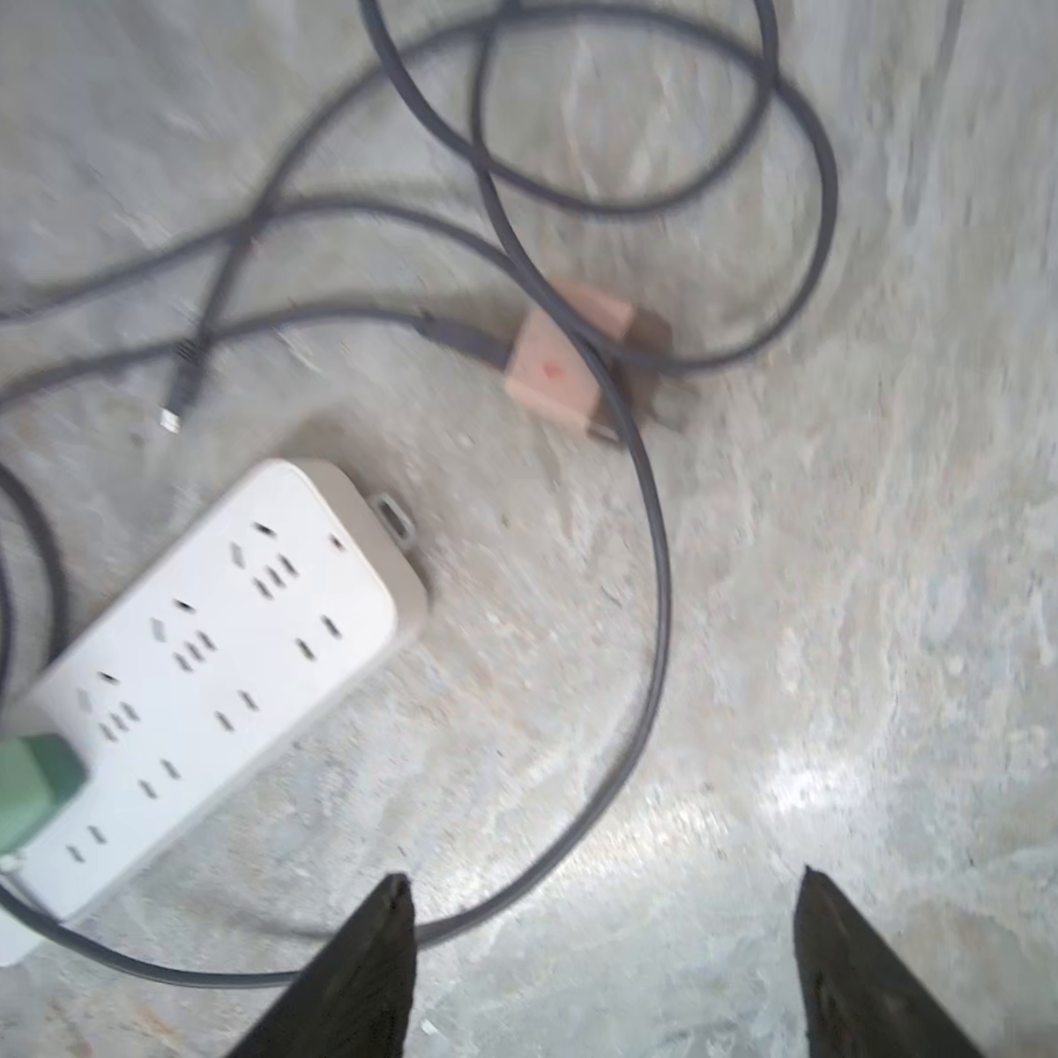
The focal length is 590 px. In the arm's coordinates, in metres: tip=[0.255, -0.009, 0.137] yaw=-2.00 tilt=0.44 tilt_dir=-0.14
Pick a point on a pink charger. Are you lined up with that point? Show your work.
Pink charger: at (568, 367)
Going straight down, the gripper lands at: (645, 689)
Gap right in the image ≈ -0.025 m
Gap up in the image ≈ 0.106 m
Image right, in the arm's axes = (cos(yaw), sin(yaw)) = (cos(-2.00), sin(-2.00)) = (-0.416, -0.909)
Image up, in the arm's axes = (-sin(yaw), cos(yaw)) = (0.909, -0.416)
Move = gap right × image right + gap up × image up = -0.025 × (-0.416, -0.909) + 0.106 × (0.909, -0.416) = (0.107, -0.021) m
Goal = tip + move = (0.255, -0.009) + (0.107, -0.021) = (0.362, -0.030) m
Length of the move = √(0.107² + (-0.021)²) = 0.109 m
Lined up (within 0.02 m)? 0.109 ≥ 0.02, so no
